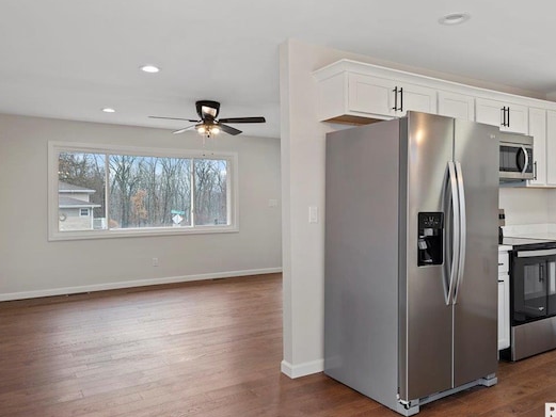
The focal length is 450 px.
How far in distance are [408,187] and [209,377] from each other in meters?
1.95

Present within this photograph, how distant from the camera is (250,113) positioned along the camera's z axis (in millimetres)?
6063

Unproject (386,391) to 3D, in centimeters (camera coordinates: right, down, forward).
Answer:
(66, 111, 269)

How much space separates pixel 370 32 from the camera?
10.1 feet

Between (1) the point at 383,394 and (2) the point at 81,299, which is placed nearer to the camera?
(1) the point at 383,394

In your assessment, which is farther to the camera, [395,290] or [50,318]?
[50,318]

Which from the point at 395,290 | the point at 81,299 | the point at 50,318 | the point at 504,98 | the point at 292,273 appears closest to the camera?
the point at 395,290

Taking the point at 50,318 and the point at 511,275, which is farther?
the point at 50,318

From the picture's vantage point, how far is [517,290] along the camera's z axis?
3.43m

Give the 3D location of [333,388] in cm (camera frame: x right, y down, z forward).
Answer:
(37, 121, 299)

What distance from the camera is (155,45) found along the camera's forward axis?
11.1 feet

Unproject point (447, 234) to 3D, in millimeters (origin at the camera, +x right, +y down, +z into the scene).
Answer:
(1025, 154, 2665)

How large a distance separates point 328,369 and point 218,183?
4925mm

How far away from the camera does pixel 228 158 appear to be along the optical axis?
762 cm

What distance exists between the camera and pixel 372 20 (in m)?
2.88

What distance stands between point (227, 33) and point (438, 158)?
5.51 ft

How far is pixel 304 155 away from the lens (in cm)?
322

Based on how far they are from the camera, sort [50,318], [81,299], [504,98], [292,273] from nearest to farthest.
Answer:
[292,273], [504,98], [50,318], [81,299]

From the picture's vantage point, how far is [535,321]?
3.53 metres

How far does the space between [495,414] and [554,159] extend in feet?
9.17

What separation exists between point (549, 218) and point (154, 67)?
14.1 ft

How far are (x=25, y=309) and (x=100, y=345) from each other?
1995mm

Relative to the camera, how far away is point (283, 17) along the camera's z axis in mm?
2832
